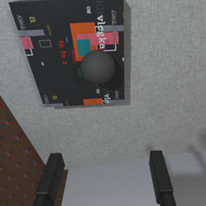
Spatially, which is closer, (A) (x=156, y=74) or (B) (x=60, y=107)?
(A) (x=156, y=74)

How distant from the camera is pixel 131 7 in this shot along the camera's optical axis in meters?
0.294

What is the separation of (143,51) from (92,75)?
0.131 meters

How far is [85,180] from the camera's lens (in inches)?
27.20

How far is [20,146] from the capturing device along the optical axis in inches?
72.32

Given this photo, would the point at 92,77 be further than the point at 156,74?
No

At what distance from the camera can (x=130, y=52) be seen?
33.8 cm

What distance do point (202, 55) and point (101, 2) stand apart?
22.5cm

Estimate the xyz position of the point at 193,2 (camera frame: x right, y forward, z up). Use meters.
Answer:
(0.154, 0.286, 0.171)

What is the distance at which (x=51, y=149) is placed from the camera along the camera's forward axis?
50.3 cm

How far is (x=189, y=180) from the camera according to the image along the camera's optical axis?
598 mm

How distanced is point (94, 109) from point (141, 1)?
0.244 meters

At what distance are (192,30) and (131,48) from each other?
116 millimetres

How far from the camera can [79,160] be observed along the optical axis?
530 millimetres

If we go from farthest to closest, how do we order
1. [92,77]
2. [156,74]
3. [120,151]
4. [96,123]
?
[120,151], [96,123], [156,74], [92,77]

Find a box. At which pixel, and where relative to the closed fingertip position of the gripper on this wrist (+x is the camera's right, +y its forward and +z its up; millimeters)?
[66,46], offset (-65, 170, 138)

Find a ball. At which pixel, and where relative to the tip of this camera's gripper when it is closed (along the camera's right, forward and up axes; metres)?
(97, 66), offset (-0.010, 0.133, 0.096)

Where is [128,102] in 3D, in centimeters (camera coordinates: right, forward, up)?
(6.0, 40.6, 0.2)

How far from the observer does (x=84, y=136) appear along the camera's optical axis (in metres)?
0.471
